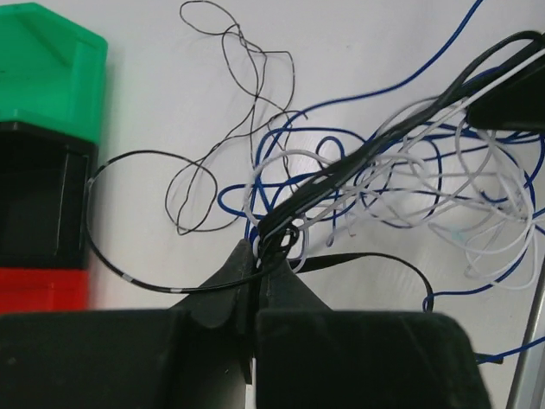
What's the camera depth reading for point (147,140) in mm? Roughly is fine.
354 mm

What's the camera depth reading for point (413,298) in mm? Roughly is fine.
292 mm

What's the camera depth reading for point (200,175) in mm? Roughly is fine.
339 mm

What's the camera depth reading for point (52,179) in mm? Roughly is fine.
342 mm

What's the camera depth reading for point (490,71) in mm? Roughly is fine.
144 mm

